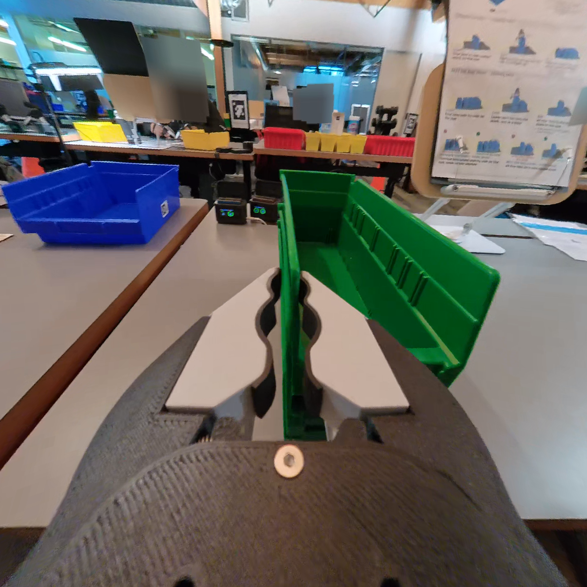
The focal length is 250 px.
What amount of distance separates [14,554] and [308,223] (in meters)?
0.426

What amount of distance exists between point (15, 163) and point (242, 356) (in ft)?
13.992

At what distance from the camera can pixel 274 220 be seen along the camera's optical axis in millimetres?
655

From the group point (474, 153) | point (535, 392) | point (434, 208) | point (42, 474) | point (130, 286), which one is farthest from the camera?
point (434, 208)

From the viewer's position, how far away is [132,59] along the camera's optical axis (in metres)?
1.356

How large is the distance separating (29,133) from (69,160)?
0.302 meters

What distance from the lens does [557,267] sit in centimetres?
54.5

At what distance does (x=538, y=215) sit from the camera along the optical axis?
2.277m

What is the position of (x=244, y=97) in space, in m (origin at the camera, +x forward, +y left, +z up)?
(2.272, 0.450, 1.809)

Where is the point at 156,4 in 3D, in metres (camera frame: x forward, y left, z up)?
(4.778, 2.666, 5.615)

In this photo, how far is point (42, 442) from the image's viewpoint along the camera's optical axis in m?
0.204

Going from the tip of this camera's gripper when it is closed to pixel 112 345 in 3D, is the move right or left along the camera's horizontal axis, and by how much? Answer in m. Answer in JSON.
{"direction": "left", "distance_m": 0.213}

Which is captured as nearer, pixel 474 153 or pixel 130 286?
pixel 130 286

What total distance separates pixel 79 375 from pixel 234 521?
30.4cm

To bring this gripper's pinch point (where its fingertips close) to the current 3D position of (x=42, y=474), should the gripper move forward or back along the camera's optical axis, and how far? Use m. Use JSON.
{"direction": "forward", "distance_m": 0.034}

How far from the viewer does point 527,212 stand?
2305mm

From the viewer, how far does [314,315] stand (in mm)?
100

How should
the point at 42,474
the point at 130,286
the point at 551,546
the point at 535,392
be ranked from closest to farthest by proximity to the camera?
the point at 42,474, the point at 551,546, the point at 535,392, the point at 130,286

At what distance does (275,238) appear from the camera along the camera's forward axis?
1.878ft

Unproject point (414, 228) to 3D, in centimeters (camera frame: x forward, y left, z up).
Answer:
(20.4, -10.0, 5.3)

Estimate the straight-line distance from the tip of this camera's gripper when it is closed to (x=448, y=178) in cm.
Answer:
49.5

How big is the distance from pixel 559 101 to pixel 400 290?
0.602m

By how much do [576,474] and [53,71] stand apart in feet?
7.745

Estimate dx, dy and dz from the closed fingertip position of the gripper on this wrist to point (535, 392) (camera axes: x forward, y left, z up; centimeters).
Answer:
(12.3, -27.1, -12.5)

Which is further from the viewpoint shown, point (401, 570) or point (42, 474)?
point (42, 474)

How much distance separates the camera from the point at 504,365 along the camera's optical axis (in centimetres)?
30.6

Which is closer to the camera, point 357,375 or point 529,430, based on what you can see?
point 357,375
